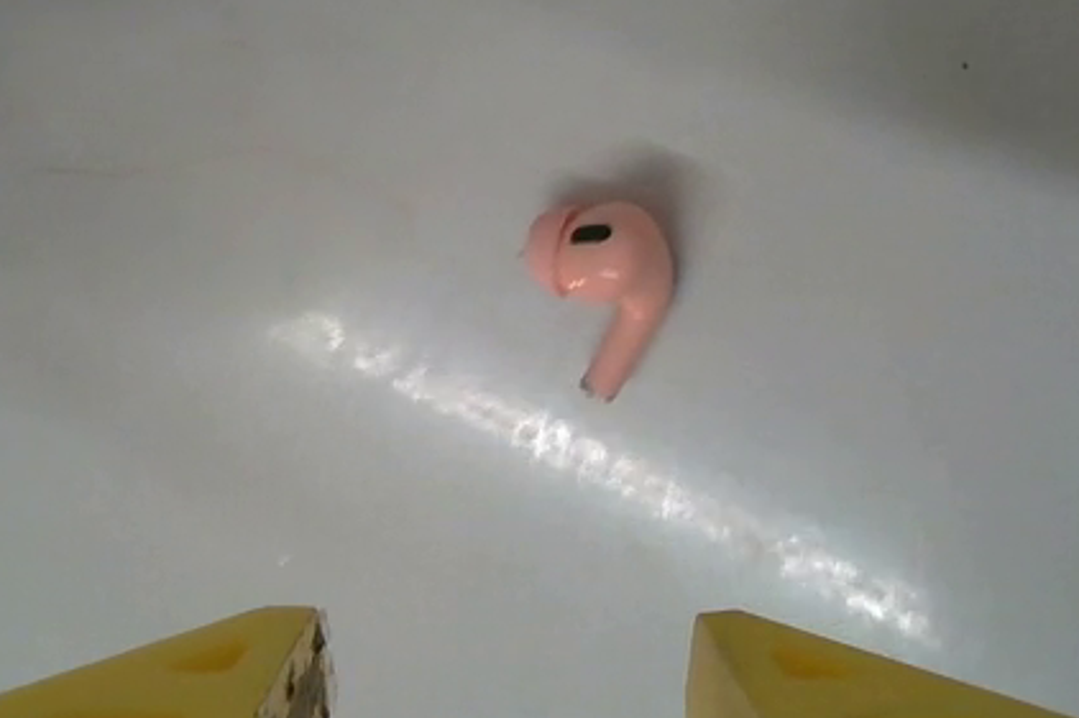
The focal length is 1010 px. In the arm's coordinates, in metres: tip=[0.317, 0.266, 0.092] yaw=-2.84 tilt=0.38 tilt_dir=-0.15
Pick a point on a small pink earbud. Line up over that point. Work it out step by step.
Small pink earbud: pixel (604, 251)
Going straight down, the gripper lands at: (663, 380)
Offset right in the picture ≈ -0.006 m
Offset up in the picture ≈ 0.024 m
Picture right, in the arm's axes = (cos(yaw), sin(yaw)) = (cos(-2.84), sin(-2.84)) = (-0.955, -0.297)
Picture up, in the arm's axes = (-sin(yaw), cos(yaw)) = (0.297, -0.955)
Move = offset right × picture right + offset up × picture up = -0.006 × (-0.955, -0.297) + 0.024 × (0.297, -0.955) = (0.013, -0.021) m
Goal = tip + move = (0.317, 0.266) + (0.013, -0.021) = (0.330, 0.245) m
Distance to move = √(0.013² + (-0.021)²) = 0.025 m
Already lined up (within 0.02 m)? 0.025 ≥ 0.02, so no
